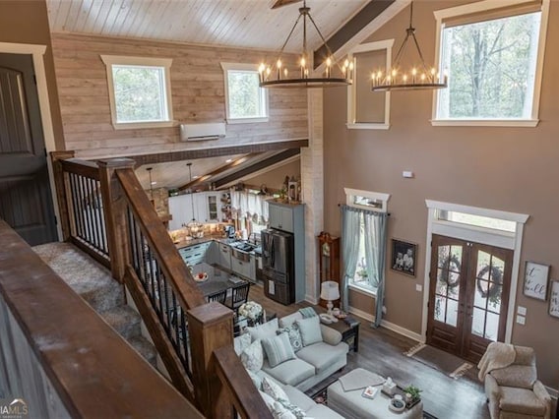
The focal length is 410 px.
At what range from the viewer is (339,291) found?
8866mm

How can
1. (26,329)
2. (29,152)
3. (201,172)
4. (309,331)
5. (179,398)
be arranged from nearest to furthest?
(179,398) < (26,329) < (29,152) < (309,331) < (201,172)

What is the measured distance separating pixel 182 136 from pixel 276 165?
4.44m

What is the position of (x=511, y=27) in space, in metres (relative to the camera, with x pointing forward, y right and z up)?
(6.00, 3.36, 2.65)

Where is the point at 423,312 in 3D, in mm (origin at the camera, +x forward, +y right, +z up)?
(7781, 2711, -1934)

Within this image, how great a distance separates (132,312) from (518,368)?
5.63 meters

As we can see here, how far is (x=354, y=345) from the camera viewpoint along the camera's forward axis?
7.63m

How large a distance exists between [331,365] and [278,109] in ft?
15.7

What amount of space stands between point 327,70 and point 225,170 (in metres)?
8.27

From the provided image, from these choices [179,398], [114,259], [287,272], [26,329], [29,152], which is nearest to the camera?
[179,398]

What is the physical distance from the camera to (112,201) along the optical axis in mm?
3089

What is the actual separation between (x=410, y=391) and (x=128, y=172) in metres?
4.79

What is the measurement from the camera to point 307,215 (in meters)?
9.19

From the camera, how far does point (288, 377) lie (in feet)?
20.1

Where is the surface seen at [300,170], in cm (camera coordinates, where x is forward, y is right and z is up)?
(979, 50, 92)

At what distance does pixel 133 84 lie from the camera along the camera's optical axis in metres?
6.25

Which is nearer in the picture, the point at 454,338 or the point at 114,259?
the point at 114,259

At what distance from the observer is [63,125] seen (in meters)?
5.45

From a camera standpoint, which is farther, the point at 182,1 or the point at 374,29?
the point at 374,29

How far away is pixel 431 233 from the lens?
736 centimetres

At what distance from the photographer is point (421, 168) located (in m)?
7.31

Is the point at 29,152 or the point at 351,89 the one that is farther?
the point at 351,89

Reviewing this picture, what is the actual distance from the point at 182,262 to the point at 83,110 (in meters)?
4.29
